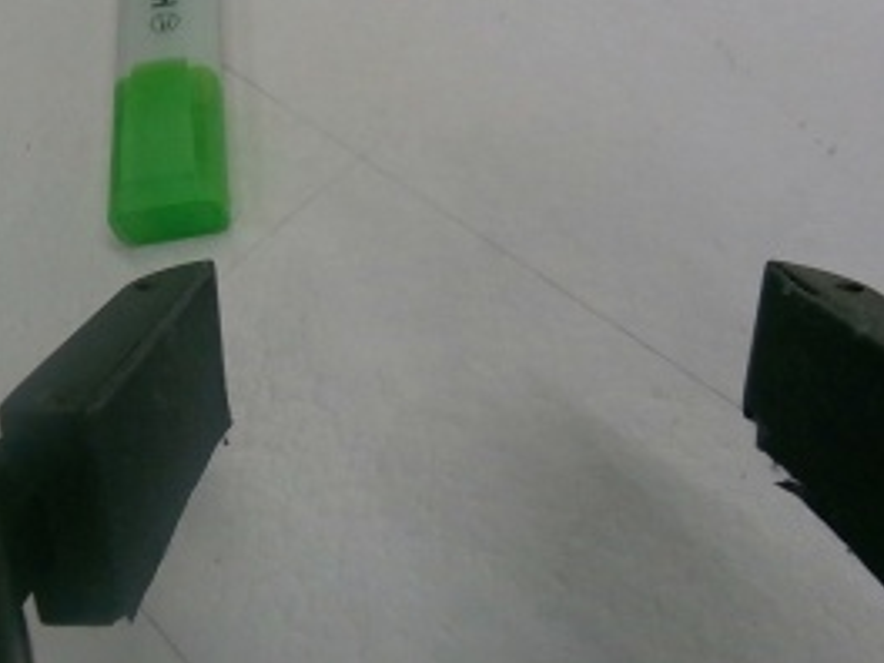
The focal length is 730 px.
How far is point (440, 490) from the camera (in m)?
0.13
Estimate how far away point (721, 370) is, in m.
0.14
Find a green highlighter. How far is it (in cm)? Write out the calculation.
Location: (169, 135)
Opposite edges: (118, 66), (219, 66)
Apparent size = 219 - 118 = 101 px
True size: about 2.3 cm
Depth = focal length * true size / apparent size = 730 * 2.3 / 101 = 16.6 cm
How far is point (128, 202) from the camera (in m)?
0.15
